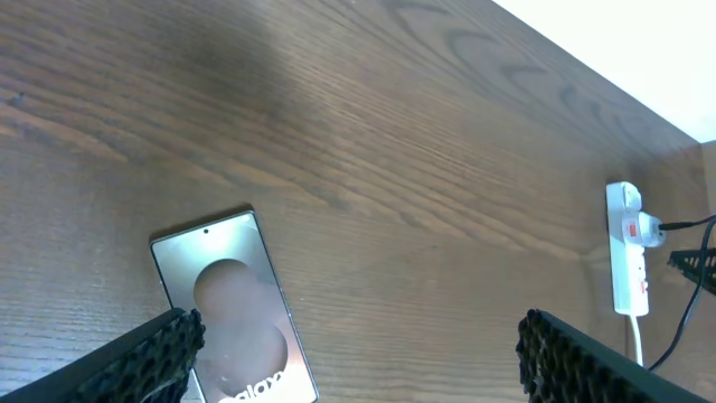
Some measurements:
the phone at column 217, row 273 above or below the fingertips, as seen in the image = Above.
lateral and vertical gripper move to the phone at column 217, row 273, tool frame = Left by 106 millimeters, down by 95 millimeters.
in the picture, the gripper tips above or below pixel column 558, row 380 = Above.
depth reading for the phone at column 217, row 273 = 270 millimeters.
